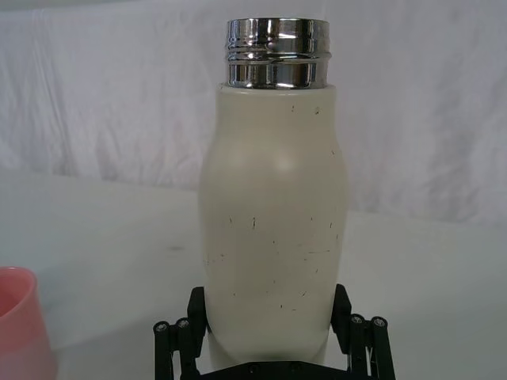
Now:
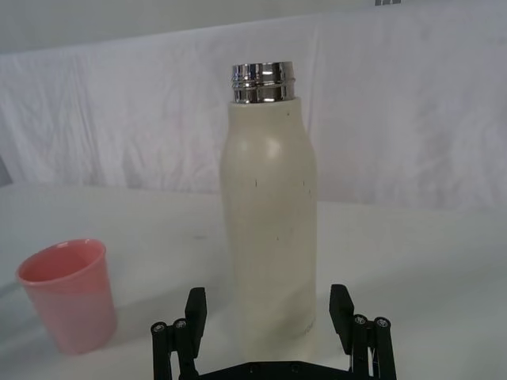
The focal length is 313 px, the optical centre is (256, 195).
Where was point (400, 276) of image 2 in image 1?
[418, 317]
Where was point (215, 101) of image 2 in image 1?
[202, 85]
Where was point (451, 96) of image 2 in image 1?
[479, 93]
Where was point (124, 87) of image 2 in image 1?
[98, 62]
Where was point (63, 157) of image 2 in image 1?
[29, 139]
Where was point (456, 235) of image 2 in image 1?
[479, 260]
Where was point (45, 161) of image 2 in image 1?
[9, 143]
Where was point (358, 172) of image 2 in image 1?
[363, 175]
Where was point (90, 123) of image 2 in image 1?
[59, 103]
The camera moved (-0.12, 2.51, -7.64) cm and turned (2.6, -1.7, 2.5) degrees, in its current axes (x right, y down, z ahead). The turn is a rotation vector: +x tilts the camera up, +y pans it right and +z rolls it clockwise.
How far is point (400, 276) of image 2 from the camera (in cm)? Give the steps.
Same point in image 1: (418, 317)
Lens distortion: small
With the camera's turn undone = (418, 317) rotated by (-2.6, 1.7, -2.5) degrees = (439, 328)
Parallax in y = 328 - 276 = 52 px
Pixels from centre = 328 - 195 = 133 px
Depth = (focal length * move down - pixels from centre * move ahead) / parallax = (313 * 2.51 - 133 * (-7.64)) / 52 = (785.63 - (-1016.12)) / 52 = 1801.75 / 52 = 34.6 cm
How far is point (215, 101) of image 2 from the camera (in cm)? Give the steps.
Same point in image 1: (202, 85)
Lens distortion: small
With the camera's turn undone = (202, 85) rotated by (-2.6, 1.7, -2.5) degrees = (208, 103)
Parallax in x = 208 - 215 = -7 px, too small to triangulate
Depth: about 62.1 cm
